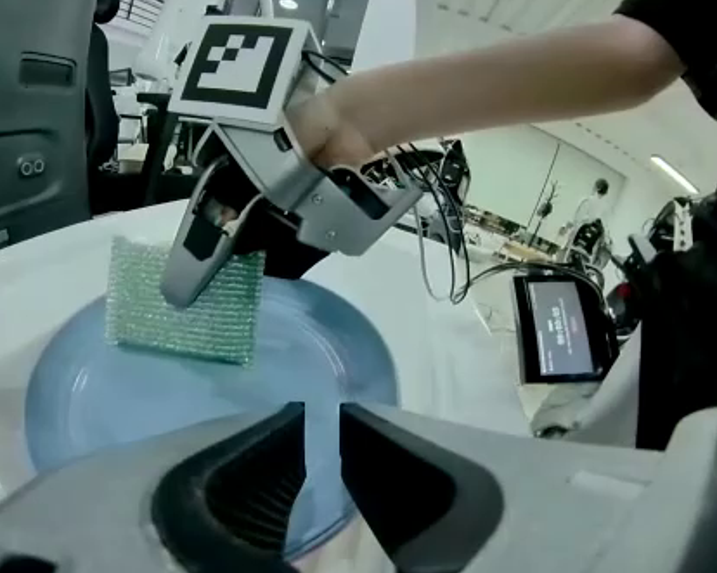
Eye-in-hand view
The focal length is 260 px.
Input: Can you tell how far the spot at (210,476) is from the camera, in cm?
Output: ~4.9 centimetres
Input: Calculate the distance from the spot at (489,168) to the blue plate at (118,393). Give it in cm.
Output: ~545.8 centimetres
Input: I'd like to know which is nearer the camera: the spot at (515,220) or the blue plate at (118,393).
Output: The blue plate at (118,393)
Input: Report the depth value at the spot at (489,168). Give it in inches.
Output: ~172.6 inches
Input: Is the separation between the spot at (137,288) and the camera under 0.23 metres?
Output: Yes
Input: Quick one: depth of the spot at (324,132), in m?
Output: ~0.140 metres
